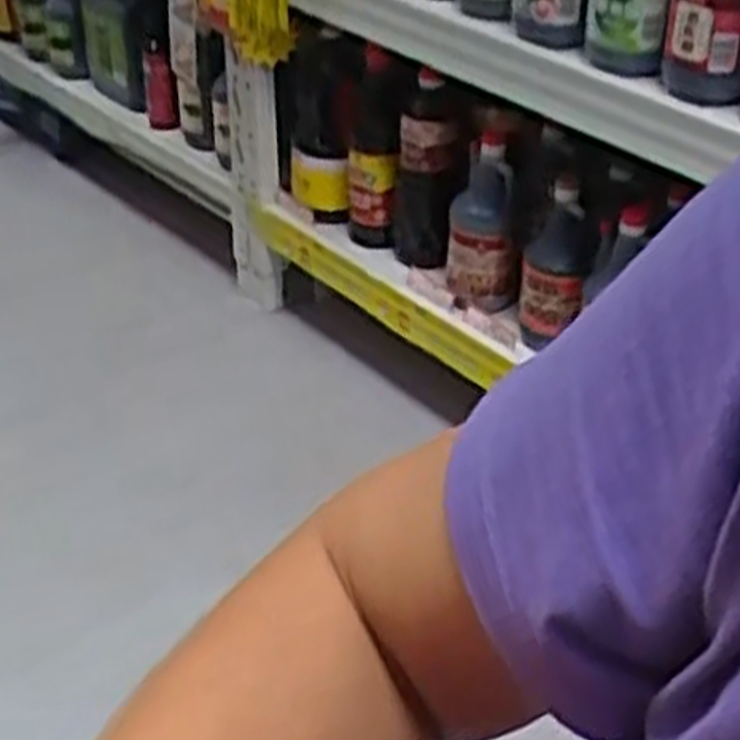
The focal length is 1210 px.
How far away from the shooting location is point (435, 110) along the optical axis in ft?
4.906

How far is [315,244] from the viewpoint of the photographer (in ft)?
5.230

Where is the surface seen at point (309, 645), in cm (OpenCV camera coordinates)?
(-1.8, 8.2, 35.8)

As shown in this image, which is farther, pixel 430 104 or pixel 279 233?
pixel 279 233

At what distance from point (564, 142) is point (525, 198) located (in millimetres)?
83

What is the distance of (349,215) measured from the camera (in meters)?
1.616

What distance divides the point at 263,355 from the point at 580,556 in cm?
145.0

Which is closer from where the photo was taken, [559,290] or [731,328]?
[731,328]

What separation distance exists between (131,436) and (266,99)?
487 millimetres

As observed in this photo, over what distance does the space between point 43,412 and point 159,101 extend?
0.595 metres

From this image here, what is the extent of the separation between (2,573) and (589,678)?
109.2 cm

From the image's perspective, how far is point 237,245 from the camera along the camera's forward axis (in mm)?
1768

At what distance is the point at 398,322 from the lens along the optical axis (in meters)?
1.533

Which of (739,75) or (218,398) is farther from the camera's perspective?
(218,398)

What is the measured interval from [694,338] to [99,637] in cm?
114.6

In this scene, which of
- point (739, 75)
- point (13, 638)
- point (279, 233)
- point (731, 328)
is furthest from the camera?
point (279, 233)

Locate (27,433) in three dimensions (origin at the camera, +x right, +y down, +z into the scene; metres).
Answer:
(-0.450, 0.084, 1.593)

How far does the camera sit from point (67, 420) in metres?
1.604

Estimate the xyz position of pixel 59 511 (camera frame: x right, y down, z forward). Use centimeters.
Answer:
(-35.9, 16.4, 140.1)

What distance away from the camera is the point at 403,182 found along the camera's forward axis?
1515 millimetres

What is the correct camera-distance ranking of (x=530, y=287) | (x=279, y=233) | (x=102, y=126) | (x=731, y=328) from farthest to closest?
(x=102, y=126) → (x=279, y=233) → (x=530, y=287) → (x=731, y=328)

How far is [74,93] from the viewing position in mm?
2041

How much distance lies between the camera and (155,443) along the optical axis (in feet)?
5.191
